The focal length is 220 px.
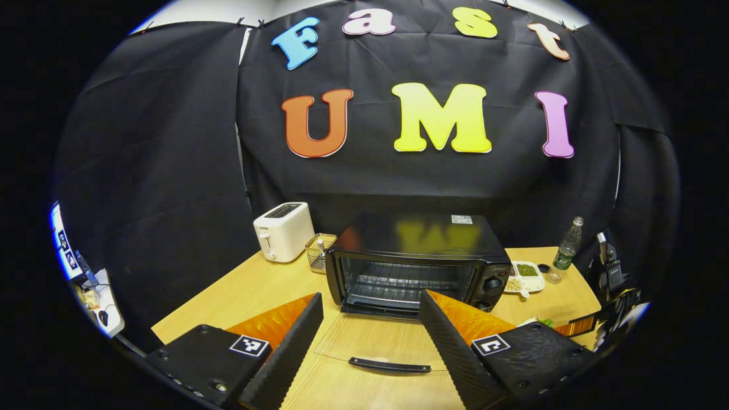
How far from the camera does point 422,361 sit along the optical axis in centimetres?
25.9

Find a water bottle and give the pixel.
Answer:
(567, 249)

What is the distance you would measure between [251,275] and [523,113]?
3.440 feet

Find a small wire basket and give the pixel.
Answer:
(318, 251)

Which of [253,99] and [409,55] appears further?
[253,99]

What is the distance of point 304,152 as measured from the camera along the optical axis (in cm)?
75.0

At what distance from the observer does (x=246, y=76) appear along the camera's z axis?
0.705 metres

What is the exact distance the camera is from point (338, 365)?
0.874ft

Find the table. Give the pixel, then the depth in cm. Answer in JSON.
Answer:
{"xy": [230, 294], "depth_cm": 43.9}

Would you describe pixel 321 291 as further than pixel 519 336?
Yes

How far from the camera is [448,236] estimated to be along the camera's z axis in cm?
35.9

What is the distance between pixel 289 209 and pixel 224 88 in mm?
694

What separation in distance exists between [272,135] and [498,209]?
0.906 m

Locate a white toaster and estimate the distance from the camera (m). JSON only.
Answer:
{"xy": [283, 231], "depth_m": 0.558}

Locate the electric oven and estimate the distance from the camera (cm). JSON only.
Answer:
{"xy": [416, 264], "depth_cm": 30.6}

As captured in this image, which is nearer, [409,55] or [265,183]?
[409,55]

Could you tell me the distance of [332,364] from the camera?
0.267 m

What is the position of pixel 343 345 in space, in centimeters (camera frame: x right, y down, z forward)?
(-4.3, 30.0, 31.3)

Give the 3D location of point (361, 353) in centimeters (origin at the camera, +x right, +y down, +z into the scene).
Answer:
(-0.9, 30.4, 29.3)

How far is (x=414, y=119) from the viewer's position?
616 millimetres

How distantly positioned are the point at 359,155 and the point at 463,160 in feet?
1.130

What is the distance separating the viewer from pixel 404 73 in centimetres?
57.3
